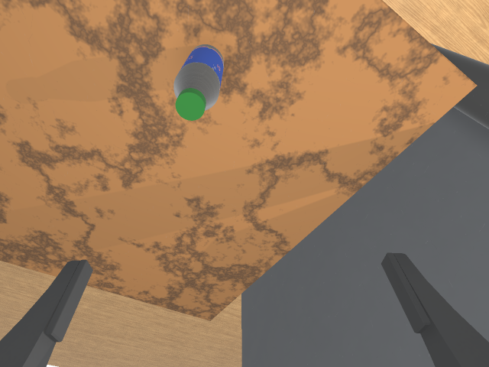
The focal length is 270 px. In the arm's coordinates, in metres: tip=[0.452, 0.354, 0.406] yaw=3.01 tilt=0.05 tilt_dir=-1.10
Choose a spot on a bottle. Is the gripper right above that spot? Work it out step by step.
Bottle: at (199, 82)
Spot straight below the gripper: (239, 46)
Offset right in the image ≈ -0.042 m
Offset up in the image ≈ -0.008 m
Image right, in the arm's axes = (cos(yaw), sin(yaw)) = (cos(3.01), sin(3.01)) = (-0.991, 0.131)
Image up, in the arm's axes = (-sin(yaw), cos(yaw)) = (-0.131, -0.991)
Move = offset right · image right + offset up · image up = -0.042 · (-0.991, 0.131) + (-0.008) · (-0.131, -0.991) = (0.043, 0.002) m
Target = tip + move = (0.452, 0.354) + (0.043, 0.002) = (0.495, 0.356) m
Distance to move = √(0.043² + 0.002²) = 0.043 m
Lined up (within 0.02 m)? 0.043 ≥ 0.02, so no
